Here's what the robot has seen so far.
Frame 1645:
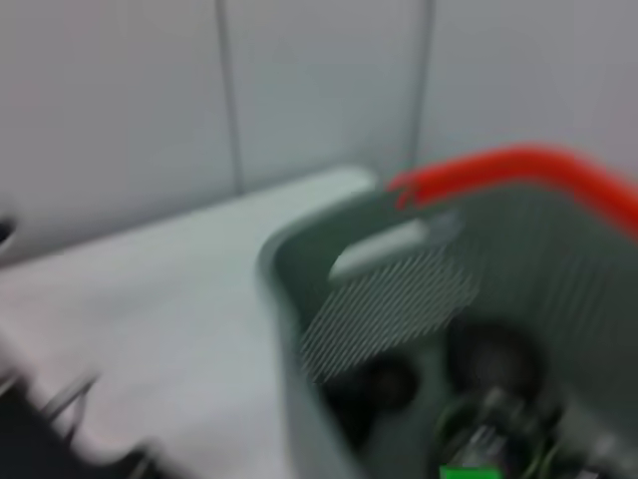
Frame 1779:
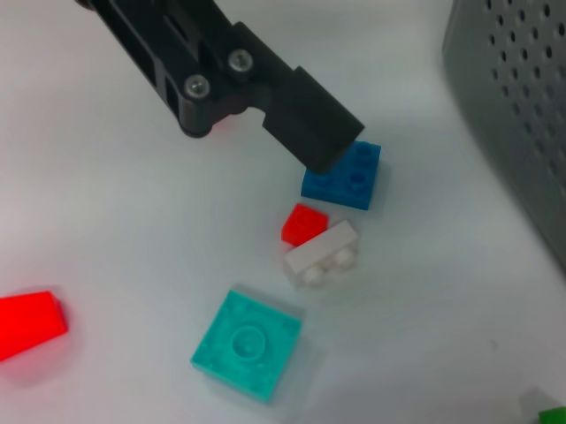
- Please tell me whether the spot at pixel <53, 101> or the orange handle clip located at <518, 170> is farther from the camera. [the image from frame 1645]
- the spot at pixel <53, 101>
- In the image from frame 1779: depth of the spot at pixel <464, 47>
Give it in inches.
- ~9 in
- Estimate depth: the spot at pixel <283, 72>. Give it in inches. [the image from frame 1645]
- ~26 in
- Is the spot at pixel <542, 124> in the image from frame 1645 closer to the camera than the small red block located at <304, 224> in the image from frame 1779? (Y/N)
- N
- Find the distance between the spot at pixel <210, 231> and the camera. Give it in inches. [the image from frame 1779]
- ~9 in
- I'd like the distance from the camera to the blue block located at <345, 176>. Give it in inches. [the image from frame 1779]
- ~9 in
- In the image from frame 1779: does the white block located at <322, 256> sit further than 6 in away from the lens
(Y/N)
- Y
